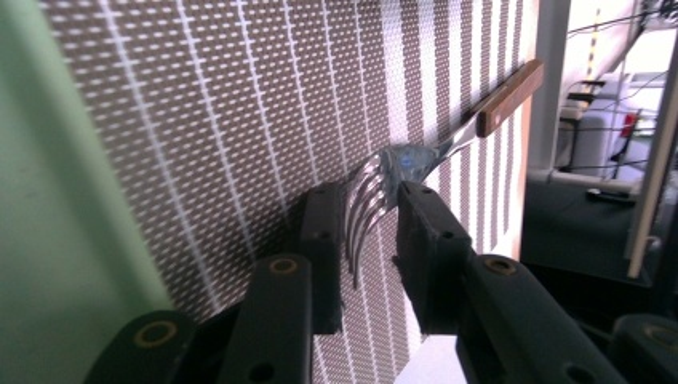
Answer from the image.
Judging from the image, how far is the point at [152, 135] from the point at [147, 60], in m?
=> 0.016 metres.
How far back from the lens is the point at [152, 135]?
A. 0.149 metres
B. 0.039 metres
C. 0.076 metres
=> C
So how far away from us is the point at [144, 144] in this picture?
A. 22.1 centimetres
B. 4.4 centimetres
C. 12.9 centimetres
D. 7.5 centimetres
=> D
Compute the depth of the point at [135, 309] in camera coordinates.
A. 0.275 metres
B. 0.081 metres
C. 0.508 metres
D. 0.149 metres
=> B
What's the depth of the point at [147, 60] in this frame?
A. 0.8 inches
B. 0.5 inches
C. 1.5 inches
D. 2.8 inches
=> D
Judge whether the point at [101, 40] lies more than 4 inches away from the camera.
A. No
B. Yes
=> A
